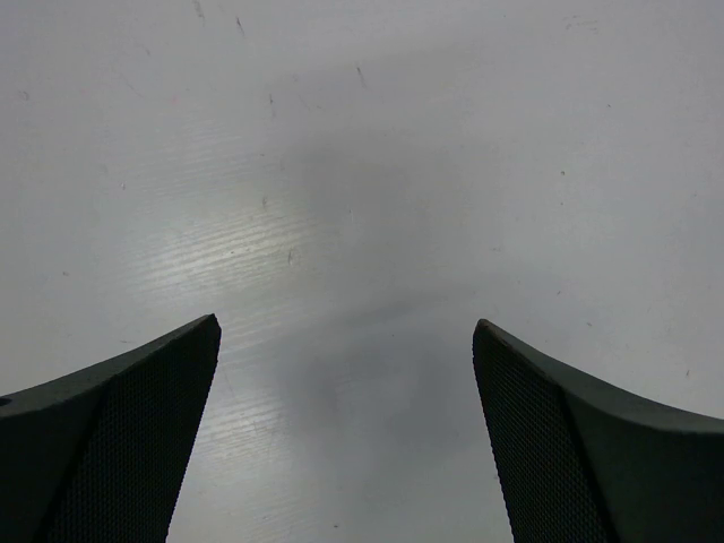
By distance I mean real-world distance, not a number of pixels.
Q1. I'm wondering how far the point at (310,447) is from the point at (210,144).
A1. 21.1cm

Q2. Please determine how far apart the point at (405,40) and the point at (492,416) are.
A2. 27.6cm

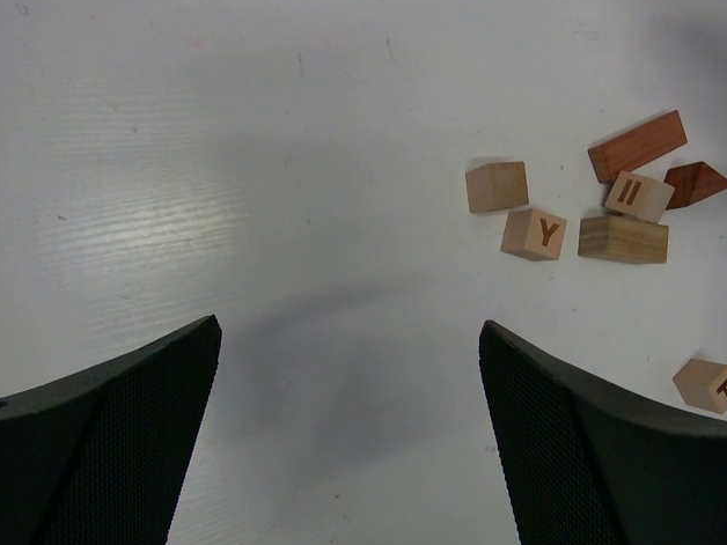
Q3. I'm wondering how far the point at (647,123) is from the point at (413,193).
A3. 21.1cm

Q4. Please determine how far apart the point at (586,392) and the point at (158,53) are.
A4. 28.9cm

